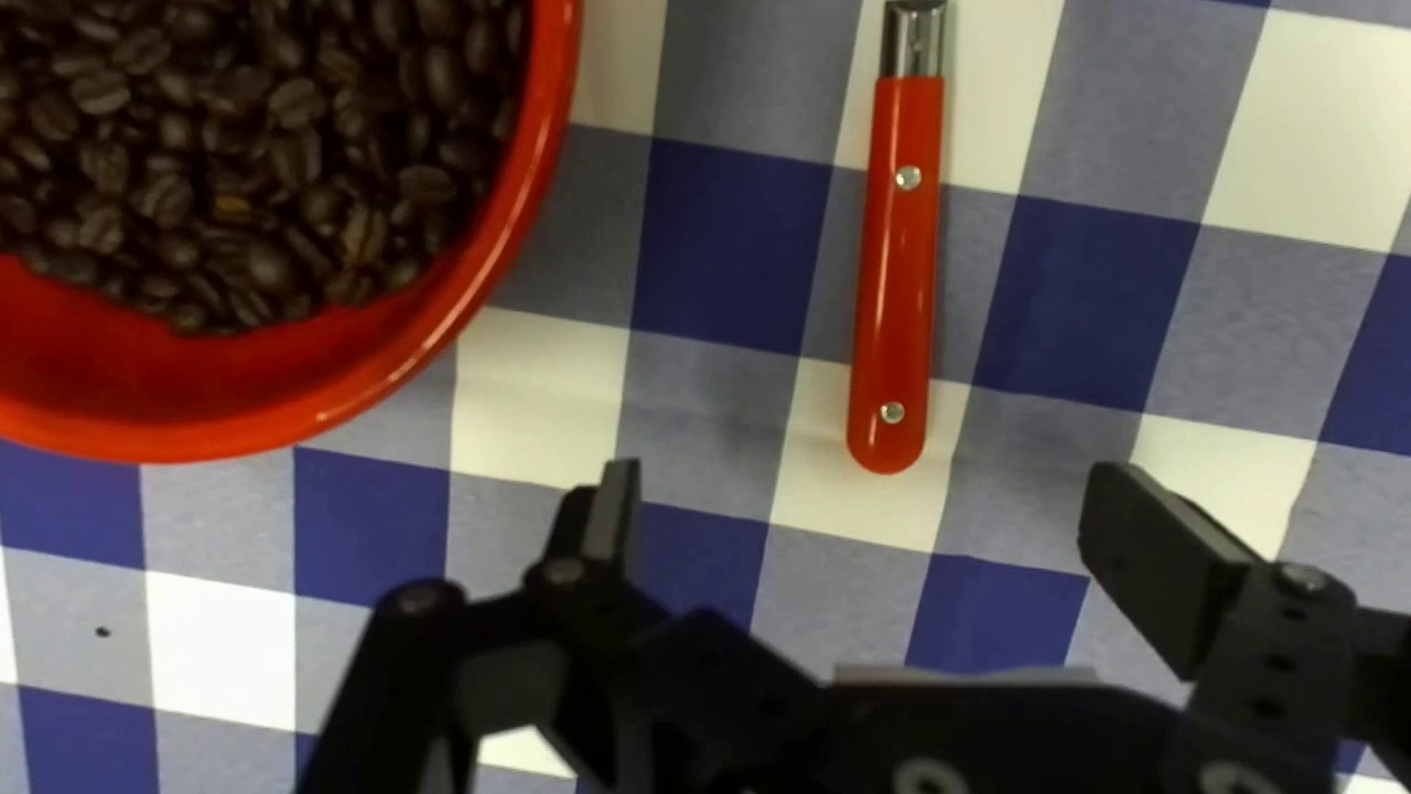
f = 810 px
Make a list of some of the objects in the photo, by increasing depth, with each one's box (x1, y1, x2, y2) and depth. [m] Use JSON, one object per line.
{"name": "brown coffee bean", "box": [464, 15, 500, 76], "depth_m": 0.141}
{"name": "brown coffee bean", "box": [424, 44, 470, 112], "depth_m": 0.144}
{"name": "brown coffee bean", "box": [397, 165, 457, 206], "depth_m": 0.152}
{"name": "brown coffee bean", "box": [269, 77, 328, 129], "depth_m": 0.155}
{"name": "brown coffee bean", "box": [268, 127, 322, 191], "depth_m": 0.156}
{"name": "brown coffee bean", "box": [384, 257, 427, 292], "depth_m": 0.160}
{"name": "red bowl", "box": [0, 0, 581, 462], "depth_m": 0.162}
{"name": "brown coffee bean", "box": [246, 238, 299, 296], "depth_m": 0.163}
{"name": "brown coffee bean", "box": [28, 89, 80, 142], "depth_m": 0.163}
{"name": "brown coffee bean", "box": [134, 173, 194, 229], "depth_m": 0.163}
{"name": "brown coffee bean", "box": [69, 69, 131, 116], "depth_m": 0.165}
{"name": "brown coffee bean", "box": [110, 28, 172, 76], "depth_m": 0.166}
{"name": "brown coffee bean", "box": [158, 111, 198, 151], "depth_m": 0.166}
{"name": "brown coffee bean", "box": [77, 204, 126, 256], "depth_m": 0.166}
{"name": "brown coffee bean", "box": [157, 233, 202, 271], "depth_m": 0.167}
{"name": "red handled utensil", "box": [847, 0, 948, 473], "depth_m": 0.172}
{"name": "checkered tablecloth", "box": [0, 0, 1411, 794], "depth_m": 0.174}

